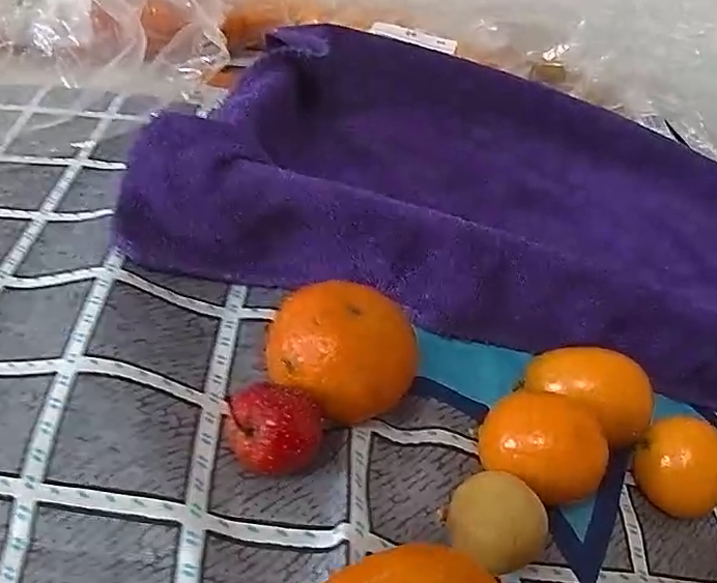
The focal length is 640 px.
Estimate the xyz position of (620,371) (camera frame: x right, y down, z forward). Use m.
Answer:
(0.078, 0.021, 0.180)

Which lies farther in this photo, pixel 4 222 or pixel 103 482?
pixel 4 222

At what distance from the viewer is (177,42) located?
29.7 cm

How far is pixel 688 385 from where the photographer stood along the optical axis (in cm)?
21.3

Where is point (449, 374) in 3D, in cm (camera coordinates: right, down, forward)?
(2.9, 2.6, 19.9)

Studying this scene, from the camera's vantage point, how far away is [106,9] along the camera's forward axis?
0.306 meters

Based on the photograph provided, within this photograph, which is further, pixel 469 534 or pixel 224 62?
pixel 224 62

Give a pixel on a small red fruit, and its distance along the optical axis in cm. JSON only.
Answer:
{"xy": [275, 428], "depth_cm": 14.8}

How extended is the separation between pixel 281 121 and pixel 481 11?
0.244m

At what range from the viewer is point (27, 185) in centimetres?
23.6

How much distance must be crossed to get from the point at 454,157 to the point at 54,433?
0.234 m

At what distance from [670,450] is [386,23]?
0.339 m

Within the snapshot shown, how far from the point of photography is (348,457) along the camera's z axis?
0.163m

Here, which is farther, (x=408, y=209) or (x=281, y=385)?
(x=408, y=209)

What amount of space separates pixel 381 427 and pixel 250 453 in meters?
0.043

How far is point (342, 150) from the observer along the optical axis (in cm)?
29.3

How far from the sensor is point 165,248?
7.90 inches

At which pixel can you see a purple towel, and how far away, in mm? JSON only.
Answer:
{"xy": [516, 203], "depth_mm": 295}

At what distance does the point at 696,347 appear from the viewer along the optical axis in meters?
0.206
